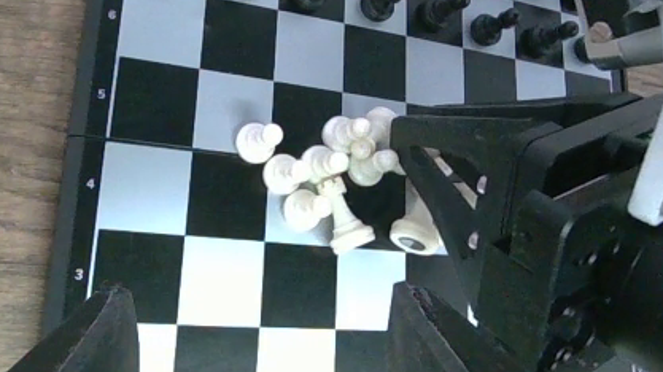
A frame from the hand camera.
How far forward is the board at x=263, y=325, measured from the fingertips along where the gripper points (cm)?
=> 10.5 cm
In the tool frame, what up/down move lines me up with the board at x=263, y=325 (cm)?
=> down 10.4 cm
